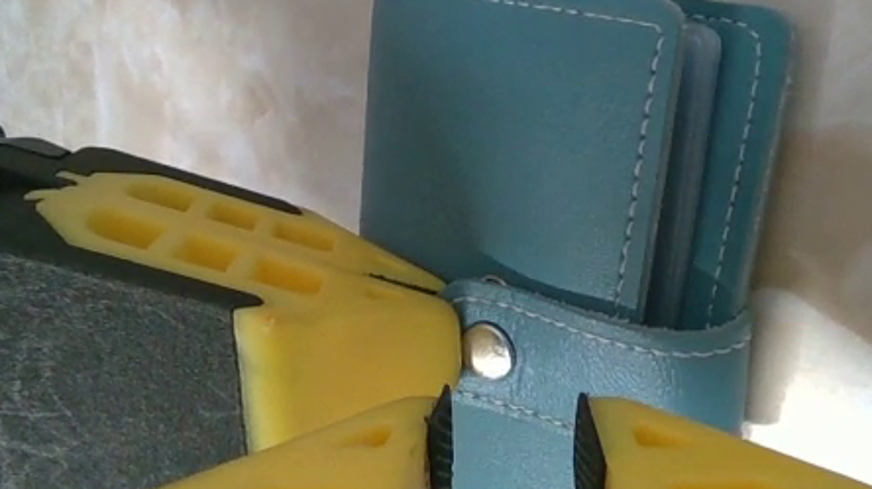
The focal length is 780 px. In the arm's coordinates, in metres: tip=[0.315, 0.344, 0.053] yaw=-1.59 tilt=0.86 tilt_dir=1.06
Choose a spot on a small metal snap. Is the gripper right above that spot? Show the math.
Small metal snap: at (484, 344)
Where the gripper would land: (628, 381)
Error right in the picture ≈ -0.026 m
Error up in the picture ≈ 0.001 m
Picture right, in the arm's axes = (cos(yaw), sin(yaw)) = (cos(-1.59), sin(-1.59)) = (-0.019, -1.000)
Picture up, in the arm's axes = (-sin(yaw), cos(yaw)) = (1.000, -0.019)
Move = error right × picture right + error up × picture up = -0.026 × (-0.019, -1.000) + 0.001 × (1.000, -0.019) = (0.001, 0.026) m
Goal = tip + move = (0.315, 0.344) + (0.001, 0.026) = (0.316, 0.370) m
Distance to move = √(0.001² + 0.026²) = 0.026 m
Lined up (within 0.02 m)? 0.026 ≥ 0.02, so no
